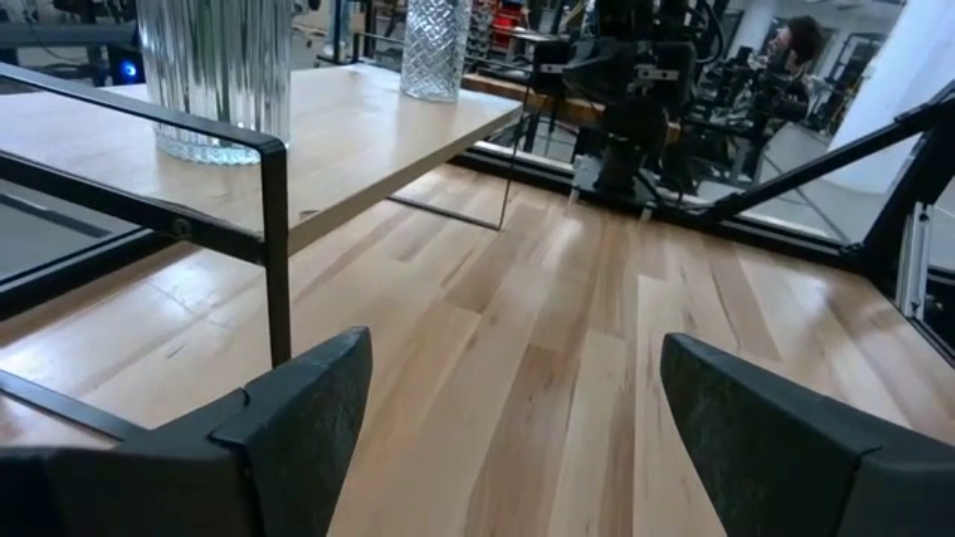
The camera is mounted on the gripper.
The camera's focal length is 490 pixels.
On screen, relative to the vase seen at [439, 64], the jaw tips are lower.
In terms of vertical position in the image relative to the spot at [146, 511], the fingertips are further up.
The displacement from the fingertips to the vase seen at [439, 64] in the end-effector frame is 4.9 cm to the left, 8.3 cm up and 38.0 cm forward.
